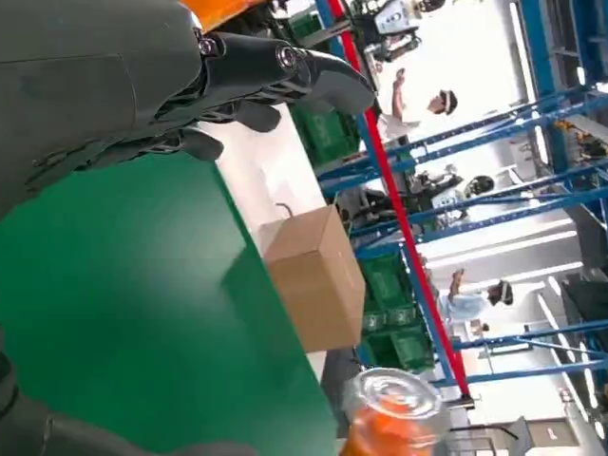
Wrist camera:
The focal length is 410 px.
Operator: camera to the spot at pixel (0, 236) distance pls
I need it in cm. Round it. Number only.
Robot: 30
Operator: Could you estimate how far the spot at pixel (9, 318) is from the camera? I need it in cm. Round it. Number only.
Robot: 30
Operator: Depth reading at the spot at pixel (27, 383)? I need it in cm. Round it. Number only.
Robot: 29
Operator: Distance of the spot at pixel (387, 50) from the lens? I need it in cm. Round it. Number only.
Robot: 365
